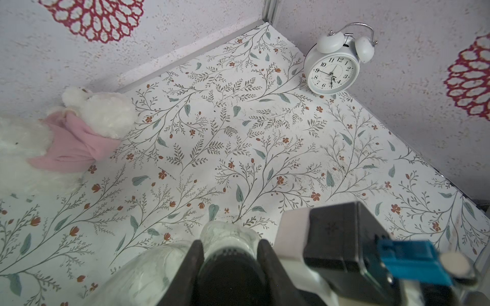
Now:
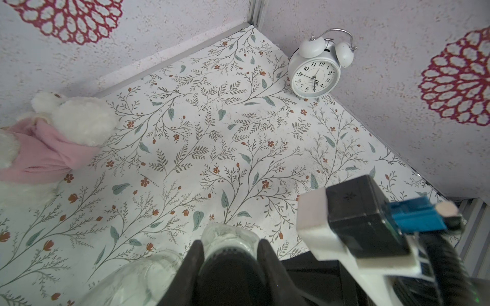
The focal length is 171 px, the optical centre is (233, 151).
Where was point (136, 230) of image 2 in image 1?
[154, 220]
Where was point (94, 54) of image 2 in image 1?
[116, 52]
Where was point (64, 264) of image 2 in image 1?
[88, 249]
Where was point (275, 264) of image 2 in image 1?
on the gripper
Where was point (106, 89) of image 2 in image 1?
[126, 86]
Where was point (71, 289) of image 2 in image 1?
[95, 272]
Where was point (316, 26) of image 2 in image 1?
[333, 22]
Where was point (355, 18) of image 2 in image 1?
[376, 12]
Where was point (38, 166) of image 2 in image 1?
[67, 155]
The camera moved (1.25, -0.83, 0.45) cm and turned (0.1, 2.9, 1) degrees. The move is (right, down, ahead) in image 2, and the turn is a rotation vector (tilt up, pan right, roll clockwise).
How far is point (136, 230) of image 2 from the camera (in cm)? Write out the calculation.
Same point in image 1: (154, 220)
Lens distortion: small
Corrected for the turn = (154, 220) rotated by (-0.1, -2.9, -1) degrees = (144, 224)
Disparity in x = 144 - 136 = 8 px, too small to triangulate
Depth by eye ≈ 29.9 cm
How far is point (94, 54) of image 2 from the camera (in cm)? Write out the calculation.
Same point in image 1: (116, 52)
Lens distortion: small, but non-square pixels can throw off triangulation
Depth by eye ≈ 36.4 cm
